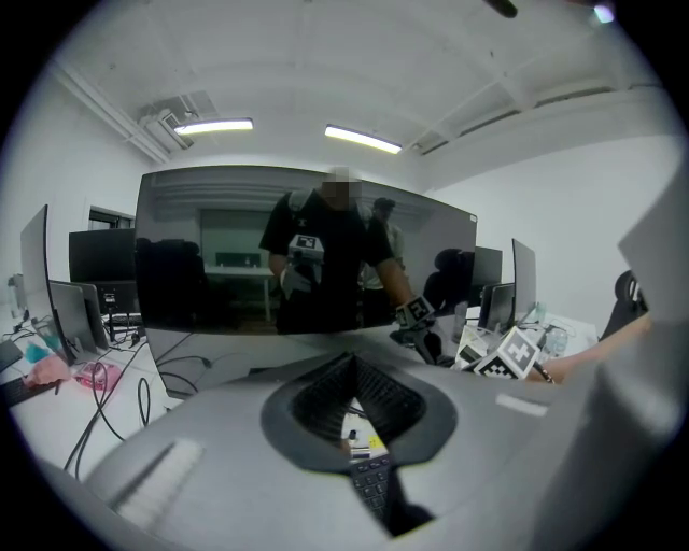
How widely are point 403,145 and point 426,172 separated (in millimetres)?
783

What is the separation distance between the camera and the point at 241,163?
213.0cm

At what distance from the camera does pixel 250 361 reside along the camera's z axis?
19.8 cm

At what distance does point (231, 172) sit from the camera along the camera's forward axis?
158mm

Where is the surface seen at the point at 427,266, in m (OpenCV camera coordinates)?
(0.142, -0.011, 0.265)

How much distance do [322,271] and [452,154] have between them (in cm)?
371.3

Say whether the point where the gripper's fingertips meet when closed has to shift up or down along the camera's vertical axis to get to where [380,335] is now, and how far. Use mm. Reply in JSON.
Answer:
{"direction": "down", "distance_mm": 48}

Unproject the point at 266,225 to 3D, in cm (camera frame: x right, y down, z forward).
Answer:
(-9.8, -5.8, 18.2)

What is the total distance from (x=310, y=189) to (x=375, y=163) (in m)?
3.403

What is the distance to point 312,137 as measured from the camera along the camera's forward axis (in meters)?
2.397

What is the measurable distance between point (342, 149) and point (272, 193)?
10.764 feet

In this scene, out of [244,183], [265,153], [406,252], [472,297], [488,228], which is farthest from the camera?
[265,153]

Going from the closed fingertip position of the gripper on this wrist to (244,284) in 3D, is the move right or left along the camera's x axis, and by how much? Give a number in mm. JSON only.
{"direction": "left", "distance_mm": 135}

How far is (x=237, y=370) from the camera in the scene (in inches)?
7.64

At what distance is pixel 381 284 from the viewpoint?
0.238 m

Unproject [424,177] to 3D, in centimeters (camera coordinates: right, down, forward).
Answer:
(174.5, -214.0, 311.2)

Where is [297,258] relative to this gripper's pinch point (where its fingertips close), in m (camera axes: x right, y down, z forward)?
(-0.069, -0.071, 0.089)

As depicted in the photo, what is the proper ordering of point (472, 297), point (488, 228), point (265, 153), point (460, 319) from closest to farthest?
1. point (460, 319)
2. point (472, 297)
3. point (488, 228)
4. point (265, 153)

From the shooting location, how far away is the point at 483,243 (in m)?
1.951

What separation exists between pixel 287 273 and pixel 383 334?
0.176 meters

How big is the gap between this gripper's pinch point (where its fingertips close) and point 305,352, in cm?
14.3

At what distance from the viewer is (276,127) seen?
217.6 centimetres

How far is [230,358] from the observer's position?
19.0 cm

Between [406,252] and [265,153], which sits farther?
[265,153]

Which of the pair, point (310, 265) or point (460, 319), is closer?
point (310, 265)

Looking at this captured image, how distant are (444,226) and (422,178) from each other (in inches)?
152.87

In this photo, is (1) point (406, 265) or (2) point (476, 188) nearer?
(1) point (406, 265)
